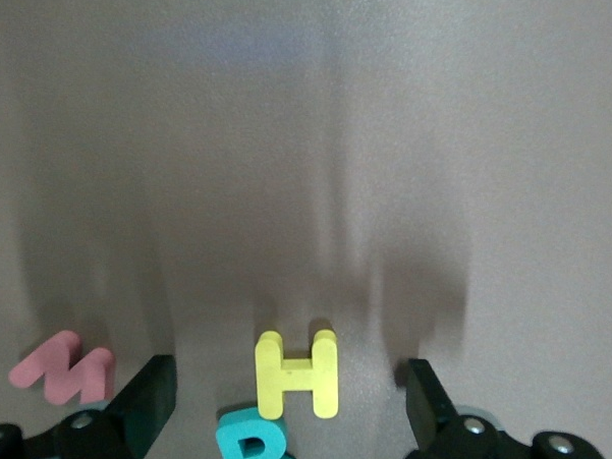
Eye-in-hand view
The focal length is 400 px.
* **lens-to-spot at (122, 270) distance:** 144 millimetres.
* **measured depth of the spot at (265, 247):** 141 millimetres.
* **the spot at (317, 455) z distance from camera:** 156 millimetres.
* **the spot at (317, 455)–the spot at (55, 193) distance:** 139 millimetres.
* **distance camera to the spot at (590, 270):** 140 millimetres.
